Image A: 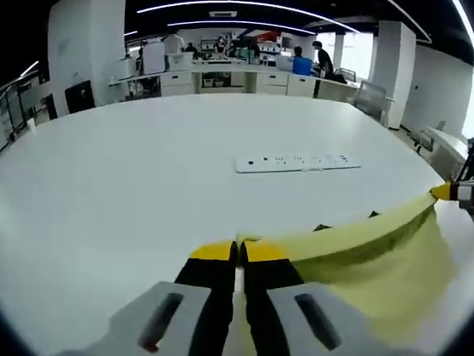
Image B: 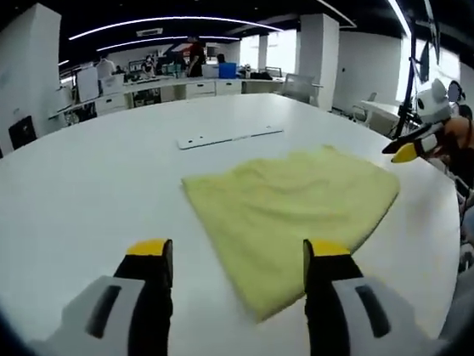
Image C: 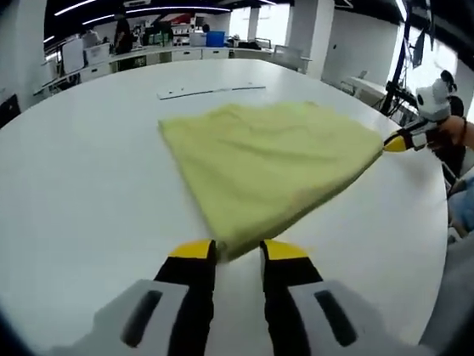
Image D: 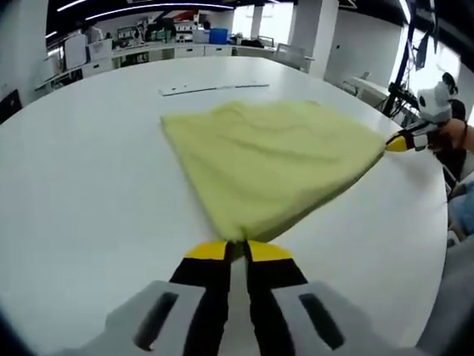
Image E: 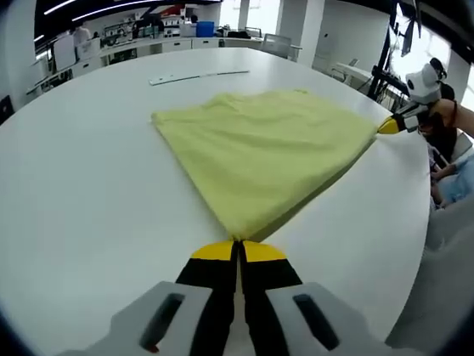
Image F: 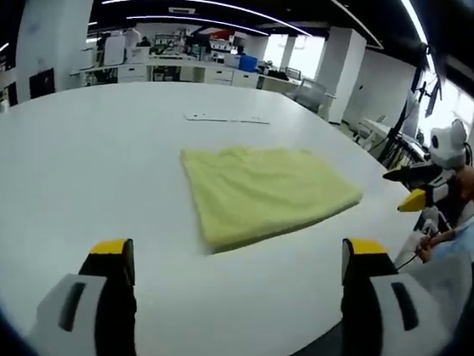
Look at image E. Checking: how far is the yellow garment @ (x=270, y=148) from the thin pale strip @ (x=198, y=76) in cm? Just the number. 35.6
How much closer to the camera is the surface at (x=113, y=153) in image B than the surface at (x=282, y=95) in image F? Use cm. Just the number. 75.4
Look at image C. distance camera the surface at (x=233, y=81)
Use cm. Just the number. 48.0
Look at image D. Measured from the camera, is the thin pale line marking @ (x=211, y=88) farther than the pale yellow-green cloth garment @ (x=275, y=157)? Yes.
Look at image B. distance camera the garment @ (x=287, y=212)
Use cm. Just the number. 22.1
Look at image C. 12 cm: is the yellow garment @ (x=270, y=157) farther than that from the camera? Yes.
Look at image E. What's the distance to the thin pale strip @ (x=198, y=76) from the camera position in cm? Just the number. 42.1
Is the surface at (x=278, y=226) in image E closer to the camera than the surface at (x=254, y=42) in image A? Yes.
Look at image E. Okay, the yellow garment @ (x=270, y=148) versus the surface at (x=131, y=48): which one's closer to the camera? yellow garment @ (x=270, y=148)
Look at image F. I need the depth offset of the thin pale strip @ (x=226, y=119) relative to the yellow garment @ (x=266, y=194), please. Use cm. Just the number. 26.2
